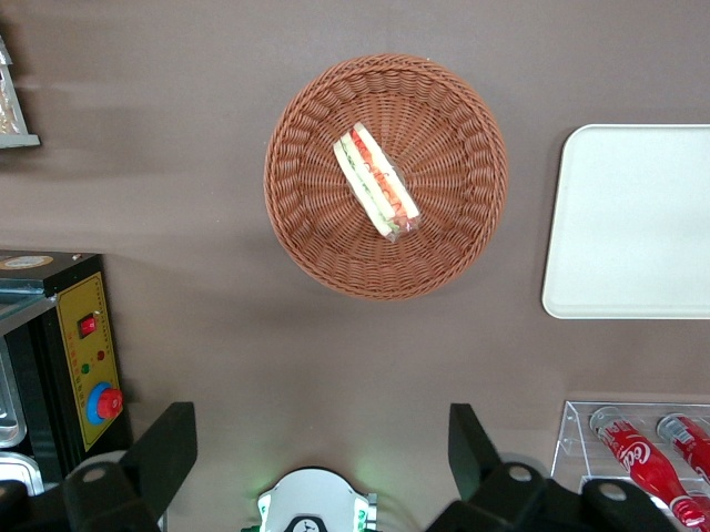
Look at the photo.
[INFO] the cream tray at (632,222) depth from viewpoint: 578 millimetres.
[INFO] width across the round reddish-brown basket at (311,211): 289 millimetres.
[INFO] range to the sandwich at (377,181): 477 millimetres.
[INFO] gripper opening for the sandwich at (377,181): 51 millimetres.
[INFO] the round reddish-brown basket at (311,211) depth estimate: 572 millimetres.
